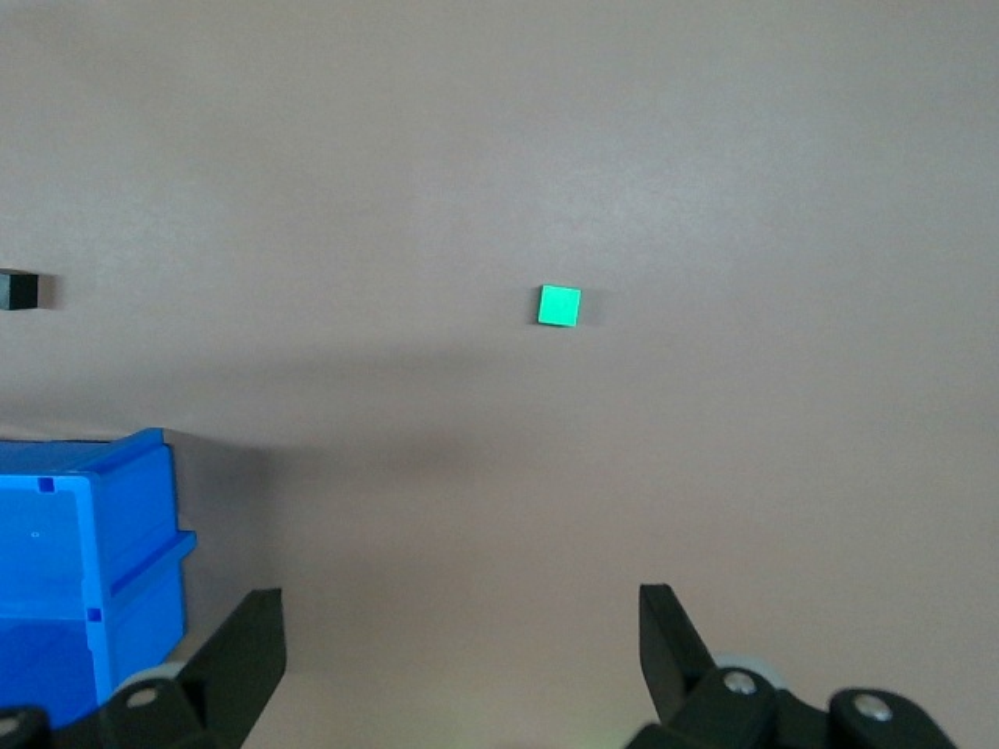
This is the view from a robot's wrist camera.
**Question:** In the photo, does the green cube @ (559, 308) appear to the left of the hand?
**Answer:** No

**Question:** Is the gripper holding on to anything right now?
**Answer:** No, its fingers are open with nothing between them.

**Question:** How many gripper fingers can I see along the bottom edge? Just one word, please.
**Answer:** Two

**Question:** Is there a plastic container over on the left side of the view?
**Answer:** Yes, there is one on the left.

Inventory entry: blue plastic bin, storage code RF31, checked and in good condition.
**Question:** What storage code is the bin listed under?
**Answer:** Storage code RF31

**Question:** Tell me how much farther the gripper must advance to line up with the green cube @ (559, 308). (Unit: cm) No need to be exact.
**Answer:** ~41 centimeters

